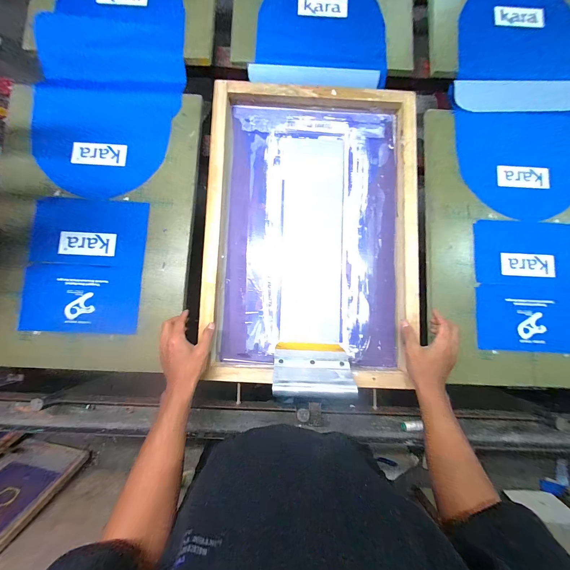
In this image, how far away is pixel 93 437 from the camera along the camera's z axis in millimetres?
1211

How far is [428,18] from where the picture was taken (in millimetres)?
628

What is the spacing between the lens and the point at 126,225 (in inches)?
22.80

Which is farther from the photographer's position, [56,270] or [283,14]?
[283,14]

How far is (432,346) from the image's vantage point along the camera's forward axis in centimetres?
46.1

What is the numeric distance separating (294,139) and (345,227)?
9.40 inches

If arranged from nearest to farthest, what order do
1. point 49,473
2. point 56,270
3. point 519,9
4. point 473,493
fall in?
point 473,493 < point 56,270 < point 519,9 < point 49,473

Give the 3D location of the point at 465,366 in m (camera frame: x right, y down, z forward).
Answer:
(0.461, 0.208, 0.657)

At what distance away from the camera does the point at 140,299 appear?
56.5cm

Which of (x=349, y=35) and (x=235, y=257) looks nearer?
(x=235, y=257)

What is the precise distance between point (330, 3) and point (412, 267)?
691mm

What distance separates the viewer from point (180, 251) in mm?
574

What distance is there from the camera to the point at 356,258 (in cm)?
58.2

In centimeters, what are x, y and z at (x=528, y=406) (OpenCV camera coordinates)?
(51.2, 25.4, 53.9)

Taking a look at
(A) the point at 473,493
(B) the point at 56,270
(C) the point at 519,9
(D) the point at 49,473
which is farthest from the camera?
(D) the point at 49,473

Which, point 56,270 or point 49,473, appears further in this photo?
point 49,473

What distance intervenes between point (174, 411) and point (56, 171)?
0.604 meters

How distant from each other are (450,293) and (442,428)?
31.1 cm

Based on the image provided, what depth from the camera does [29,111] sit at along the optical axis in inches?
24.33

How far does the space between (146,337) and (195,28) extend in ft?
2.467

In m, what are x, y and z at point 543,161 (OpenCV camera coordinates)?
(0.684, -0.326, 0.678)

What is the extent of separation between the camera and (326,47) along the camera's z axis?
646 mm

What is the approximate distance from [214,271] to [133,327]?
220 mm
